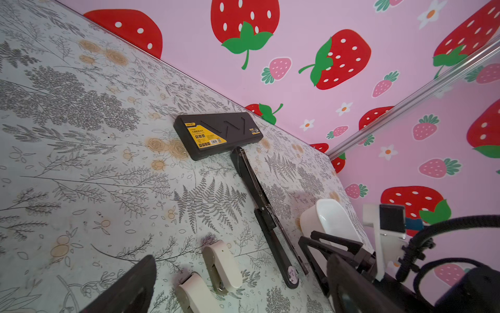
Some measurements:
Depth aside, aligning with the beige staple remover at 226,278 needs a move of 20 mm left and 144 mm down.
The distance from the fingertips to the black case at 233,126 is 377 mm.
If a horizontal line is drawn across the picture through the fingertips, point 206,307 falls below it.
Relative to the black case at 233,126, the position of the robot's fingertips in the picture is lower.
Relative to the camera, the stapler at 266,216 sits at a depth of 358 mm.
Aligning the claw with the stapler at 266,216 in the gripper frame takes 52 mm right and 164 mm down.
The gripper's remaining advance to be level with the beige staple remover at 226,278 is 83 mm.
